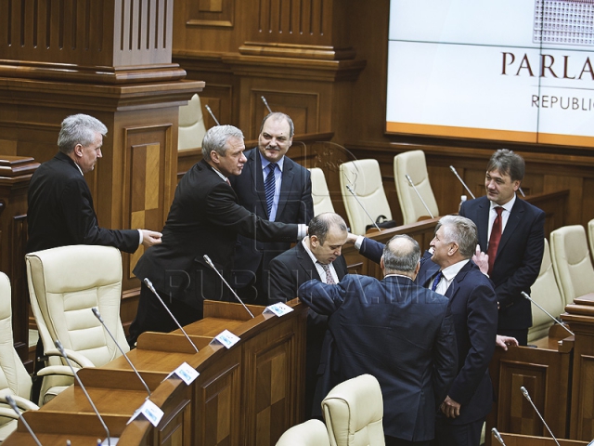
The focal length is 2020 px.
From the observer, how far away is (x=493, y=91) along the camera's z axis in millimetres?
15586

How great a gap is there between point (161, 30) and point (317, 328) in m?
3.41

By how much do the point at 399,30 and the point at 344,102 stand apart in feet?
2.37

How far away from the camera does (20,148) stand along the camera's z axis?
10.5 meters

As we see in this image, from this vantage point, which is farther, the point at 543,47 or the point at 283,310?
the point at 543,47

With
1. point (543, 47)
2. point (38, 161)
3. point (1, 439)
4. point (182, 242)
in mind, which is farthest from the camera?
point (543, 47)

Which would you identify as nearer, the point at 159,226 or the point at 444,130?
the point at 159,226

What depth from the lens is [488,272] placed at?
9308 millimetres

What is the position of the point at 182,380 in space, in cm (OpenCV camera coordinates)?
(-34, 46, 596)

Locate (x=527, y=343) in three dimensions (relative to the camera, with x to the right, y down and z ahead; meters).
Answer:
(1.16, 0.61, 10.20)

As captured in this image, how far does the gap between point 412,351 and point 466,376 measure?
0.49 m

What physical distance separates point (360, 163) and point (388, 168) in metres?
2.59

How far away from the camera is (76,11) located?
1030 centimetres

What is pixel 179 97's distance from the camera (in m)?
11.0

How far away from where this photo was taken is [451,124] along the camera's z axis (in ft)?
51.8

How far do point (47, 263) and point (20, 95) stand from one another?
265 centimetres

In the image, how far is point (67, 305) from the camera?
8044 millimetres

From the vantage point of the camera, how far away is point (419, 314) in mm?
7232

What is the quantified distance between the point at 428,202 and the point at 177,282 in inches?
264

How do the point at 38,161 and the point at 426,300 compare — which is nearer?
the point at 426,300

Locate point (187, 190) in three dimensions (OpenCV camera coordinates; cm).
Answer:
(-44, -13, 824)

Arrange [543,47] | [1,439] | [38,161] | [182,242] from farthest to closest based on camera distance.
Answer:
1. [543,47]
2. [38,161]
3. [182,242]
4. [1,439]

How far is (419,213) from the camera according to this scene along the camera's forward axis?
14.6 meters
